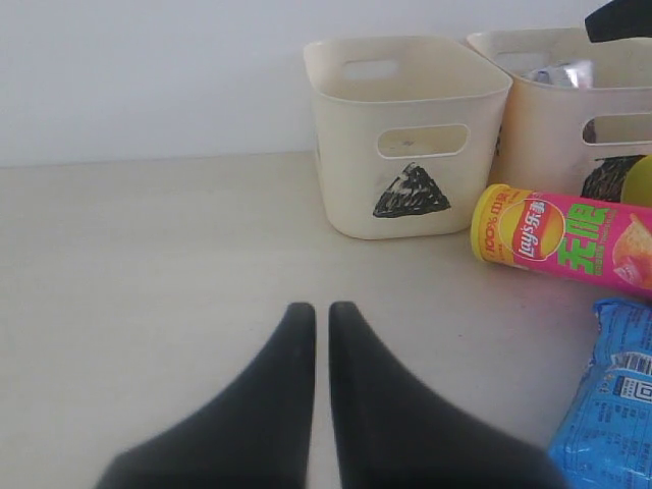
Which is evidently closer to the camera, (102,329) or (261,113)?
(102,329)

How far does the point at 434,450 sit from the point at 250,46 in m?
0.615

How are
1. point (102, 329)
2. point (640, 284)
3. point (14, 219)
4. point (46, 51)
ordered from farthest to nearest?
point (46, 51)
point (14, 219)
point (102, 329)
point (640, 284)

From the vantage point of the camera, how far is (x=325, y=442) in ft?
1.002

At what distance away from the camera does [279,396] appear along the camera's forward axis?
74 millimetres

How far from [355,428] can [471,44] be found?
59.0 centimetres

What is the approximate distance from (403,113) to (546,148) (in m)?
0.143

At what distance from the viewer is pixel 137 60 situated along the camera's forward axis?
2.007ft

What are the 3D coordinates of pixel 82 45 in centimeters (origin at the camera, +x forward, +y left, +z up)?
(59.8, 28.6, 20.8)

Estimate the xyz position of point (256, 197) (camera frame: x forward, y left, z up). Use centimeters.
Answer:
(58.1, 7.9, 2.9)

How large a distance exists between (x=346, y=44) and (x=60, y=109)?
0.367 m

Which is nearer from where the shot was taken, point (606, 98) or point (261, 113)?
point (606, 98)

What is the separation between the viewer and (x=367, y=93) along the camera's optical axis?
65.5 cm

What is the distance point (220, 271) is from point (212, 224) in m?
0.088

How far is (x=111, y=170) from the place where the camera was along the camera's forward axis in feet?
2.138

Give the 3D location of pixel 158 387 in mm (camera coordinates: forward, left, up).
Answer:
(345, 113, -113)

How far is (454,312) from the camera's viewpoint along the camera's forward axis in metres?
0.401

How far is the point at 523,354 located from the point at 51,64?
23.60 inches

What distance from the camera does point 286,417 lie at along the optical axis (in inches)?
2.66

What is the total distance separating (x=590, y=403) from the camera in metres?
0.261

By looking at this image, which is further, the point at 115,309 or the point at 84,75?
the point at 84,75

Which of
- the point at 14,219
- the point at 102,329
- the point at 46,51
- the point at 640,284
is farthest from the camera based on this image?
the point at 46,51

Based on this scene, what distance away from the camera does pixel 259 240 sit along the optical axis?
0.500m
